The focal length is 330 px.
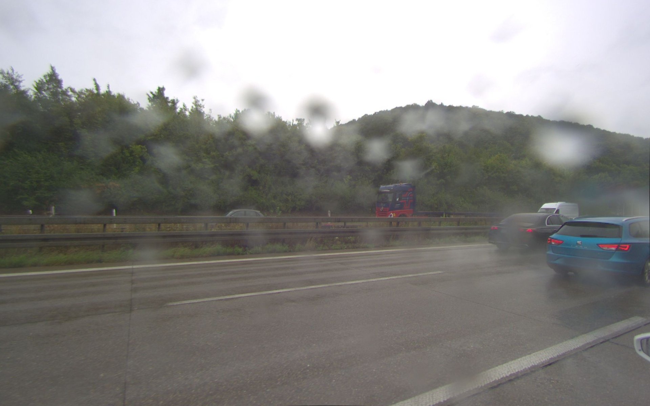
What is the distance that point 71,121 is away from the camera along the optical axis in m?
30.1

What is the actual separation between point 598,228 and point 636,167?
40.0m

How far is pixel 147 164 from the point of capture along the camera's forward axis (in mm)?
34893

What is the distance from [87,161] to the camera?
31436mm

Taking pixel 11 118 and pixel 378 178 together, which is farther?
pixel 378 178

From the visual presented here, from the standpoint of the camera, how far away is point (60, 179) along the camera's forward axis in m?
27.6

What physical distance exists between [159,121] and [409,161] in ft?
120

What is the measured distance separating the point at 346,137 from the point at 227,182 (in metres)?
19.6

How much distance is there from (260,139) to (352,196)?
13952mm

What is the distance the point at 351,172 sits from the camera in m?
47.3

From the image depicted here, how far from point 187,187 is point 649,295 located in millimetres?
33113

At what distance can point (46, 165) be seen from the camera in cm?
2884

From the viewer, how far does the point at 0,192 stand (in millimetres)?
25520

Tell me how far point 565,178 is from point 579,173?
263cm

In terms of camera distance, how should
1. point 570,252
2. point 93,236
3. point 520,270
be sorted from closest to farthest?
point 570,252, point 520,270, point 93,236

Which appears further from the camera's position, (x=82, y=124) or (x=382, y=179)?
(x=382, y=179)

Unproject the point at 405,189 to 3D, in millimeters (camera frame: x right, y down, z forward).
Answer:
(7133, -1385, 30440)

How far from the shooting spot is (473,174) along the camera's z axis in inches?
2290

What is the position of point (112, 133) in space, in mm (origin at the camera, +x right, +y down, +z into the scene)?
(-20991, -6769, 32535)

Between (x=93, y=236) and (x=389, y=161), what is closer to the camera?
(x=93, y=236)

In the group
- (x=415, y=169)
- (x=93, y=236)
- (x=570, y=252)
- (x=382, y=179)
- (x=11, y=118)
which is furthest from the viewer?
(x=415, y=169)

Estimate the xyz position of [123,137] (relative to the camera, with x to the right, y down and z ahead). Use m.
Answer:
(-20.26, -6.53, 33.12)

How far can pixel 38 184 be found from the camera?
27.3m
